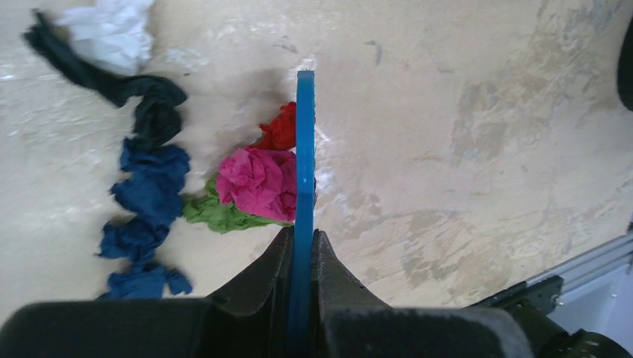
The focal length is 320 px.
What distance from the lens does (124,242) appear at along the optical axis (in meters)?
0.21

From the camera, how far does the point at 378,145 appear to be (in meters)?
0.28

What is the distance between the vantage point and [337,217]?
0.947 ft

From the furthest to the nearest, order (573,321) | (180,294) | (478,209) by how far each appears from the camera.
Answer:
(573,321) → (478,209) → (180,294)

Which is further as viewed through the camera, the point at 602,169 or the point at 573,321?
the point at 573,321

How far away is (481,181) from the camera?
345mm

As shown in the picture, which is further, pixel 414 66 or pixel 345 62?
pixel 414 66

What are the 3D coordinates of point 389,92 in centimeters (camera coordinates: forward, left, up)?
(26.2, -5.5, 7.3)

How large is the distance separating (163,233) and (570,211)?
50.4 centimetres

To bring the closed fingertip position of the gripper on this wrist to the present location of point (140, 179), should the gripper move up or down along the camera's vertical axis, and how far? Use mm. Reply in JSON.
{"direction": "up", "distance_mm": 26}

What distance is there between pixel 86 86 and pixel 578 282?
2.230ft

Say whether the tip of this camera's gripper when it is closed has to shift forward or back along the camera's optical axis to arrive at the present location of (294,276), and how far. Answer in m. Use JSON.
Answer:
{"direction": "back", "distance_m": 0.037}

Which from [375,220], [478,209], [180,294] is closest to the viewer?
[180,294]

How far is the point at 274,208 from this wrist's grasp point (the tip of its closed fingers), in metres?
0.07

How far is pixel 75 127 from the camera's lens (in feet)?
0.62

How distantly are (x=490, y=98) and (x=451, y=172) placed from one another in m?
0.08

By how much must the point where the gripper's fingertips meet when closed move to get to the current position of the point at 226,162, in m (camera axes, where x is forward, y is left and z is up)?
(0.066, 0.055, 0.037)

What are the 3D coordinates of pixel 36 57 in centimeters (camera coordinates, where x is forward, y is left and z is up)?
(17.2, 15.4, 6.7)

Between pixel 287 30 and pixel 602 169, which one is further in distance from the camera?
pixel 602 169

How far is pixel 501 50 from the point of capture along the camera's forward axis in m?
0.29

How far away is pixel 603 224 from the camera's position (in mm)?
490

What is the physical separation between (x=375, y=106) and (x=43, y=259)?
10.23 inches

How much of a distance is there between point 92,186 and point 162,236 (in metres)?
0.05

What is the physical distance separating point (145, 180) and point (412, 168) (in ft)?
0.72

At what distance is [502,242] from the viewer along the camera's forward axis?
404mm

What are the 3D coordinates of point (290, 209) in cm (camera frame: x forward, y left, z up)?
(21.4, 2.1, -1.9)

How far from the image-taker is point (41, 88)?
6.97 inches
